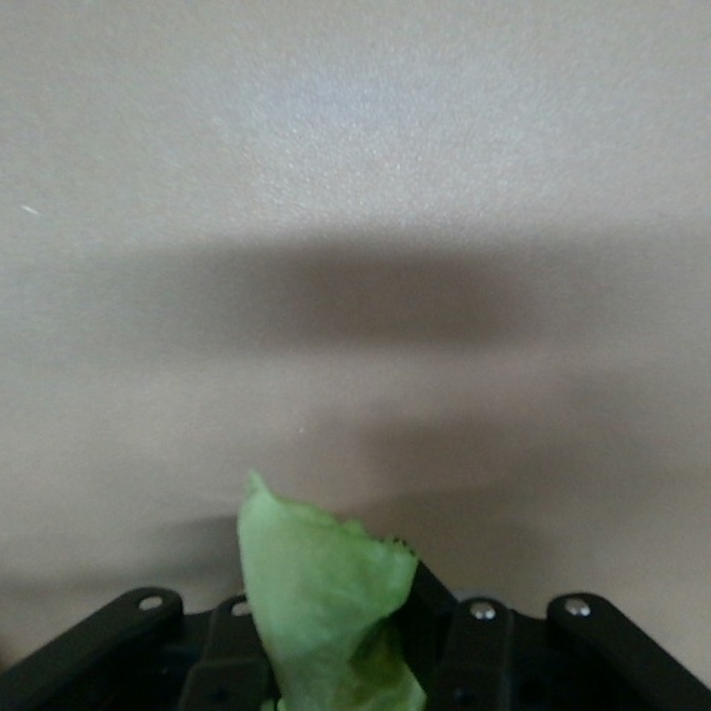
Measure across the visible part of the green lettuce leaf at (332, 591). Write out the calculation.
Physical size ≈ 3.2 cm
Edges: (247, 596), (411, 587)
Size in pixels = √((411 − 247)² + (596 − 587)²) = 164 px
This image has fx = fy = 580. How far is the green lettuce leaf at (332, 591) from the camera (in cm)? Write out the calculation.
Depth = focal length × physical size ÷ size in pixels = 580 × 3.2 ÷ 164 = 11.3 cm
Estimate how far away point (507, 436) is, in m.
0.157
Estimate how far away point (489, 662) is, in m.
0.094
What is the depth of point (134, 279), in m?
0.146
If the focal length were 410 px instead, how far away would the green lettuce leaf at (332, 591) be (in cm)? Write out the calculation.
Depth = focal length × physical size ÷ size in pixels = 410 × 3.2 ÷ 164 = 8.0 cm
